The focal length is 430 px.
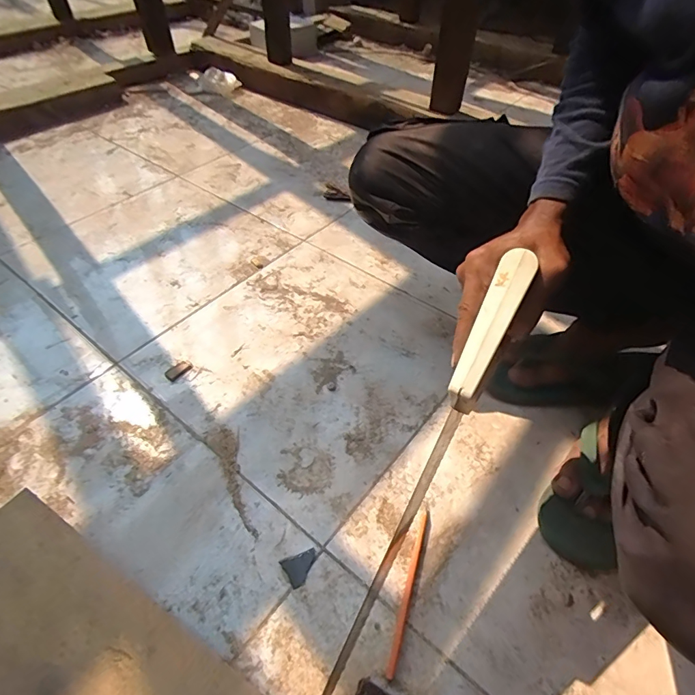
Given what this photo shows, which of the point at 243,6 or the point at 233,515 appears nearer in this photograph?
the point at 233,515

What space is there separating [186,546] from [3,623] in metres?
0.15

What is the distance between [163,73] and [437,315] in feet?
4.67

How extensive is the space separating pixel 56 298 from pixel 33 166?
0.58 meters

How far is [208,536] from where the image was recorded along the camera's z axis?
46.8cm

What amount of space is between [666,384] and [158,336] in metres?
0.63

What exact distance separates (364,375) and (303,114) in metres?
0.95

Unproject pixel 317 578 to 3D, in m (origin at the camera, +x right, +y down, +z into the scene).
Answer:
(-0.031, 0.238, 0.440)

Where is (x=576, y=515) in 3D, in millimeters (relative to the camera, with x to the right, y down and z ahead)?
(254, 186, 476)

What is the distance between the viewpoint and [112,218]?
885mm

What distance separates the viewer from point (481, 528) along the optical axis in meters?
0.47

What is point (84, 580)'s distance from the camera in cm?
38.4

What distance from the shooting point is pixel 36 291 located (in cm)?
72.9

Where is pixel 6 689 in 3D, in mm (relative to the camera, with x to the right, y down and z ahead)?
(-266, 267, 333)

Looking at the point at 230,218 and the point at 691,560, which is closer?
the point at 691,560

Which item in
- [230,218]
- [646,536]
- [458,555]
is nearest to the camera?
[646,536]

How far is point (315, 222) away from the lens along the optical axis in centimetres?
87.2

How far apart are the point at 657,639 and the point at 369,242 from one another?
0.69 meters

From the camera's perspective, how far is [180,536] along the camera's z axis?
46.8 cm

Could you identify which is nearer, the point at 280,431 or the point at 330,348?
the point at 280,431

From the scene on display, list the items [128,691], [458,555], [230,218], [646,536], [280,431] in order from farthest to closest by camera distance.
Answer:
[230,218], [280,431], [458,555], [128,691], [646,536]

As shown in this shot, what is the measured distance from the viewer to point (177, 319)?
0.69m

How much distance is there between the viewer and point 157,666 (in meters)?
0.34
